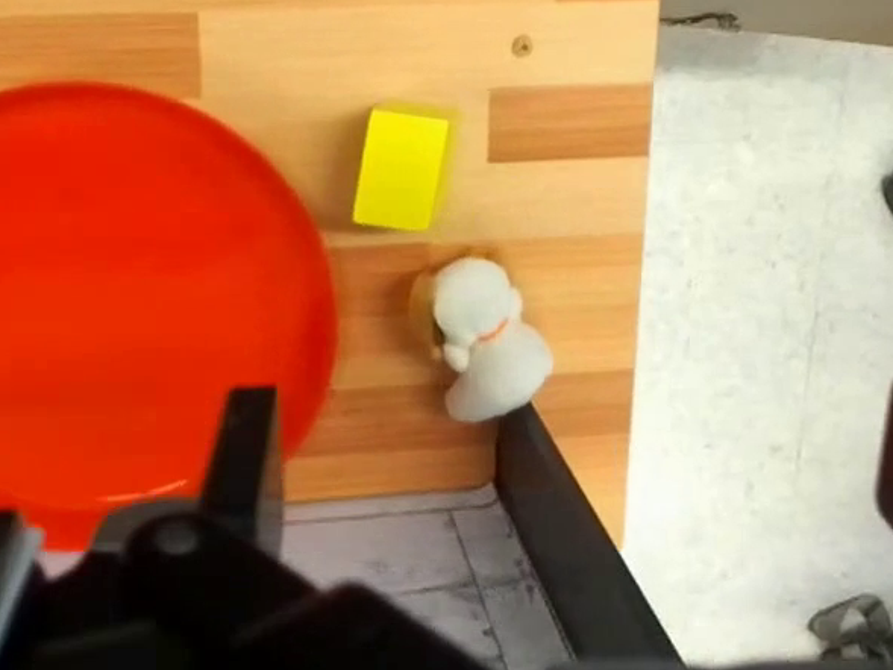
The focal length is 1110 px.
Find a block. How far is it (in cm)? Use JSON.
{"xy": [404, 170], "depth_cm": 40.1}
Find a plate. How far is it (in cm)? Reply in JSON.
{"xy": [82, 281], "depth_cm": 41.9}
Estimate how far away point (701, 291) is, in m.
1.04
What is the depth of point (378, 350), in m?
0.44
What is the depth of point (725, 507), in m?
1.11
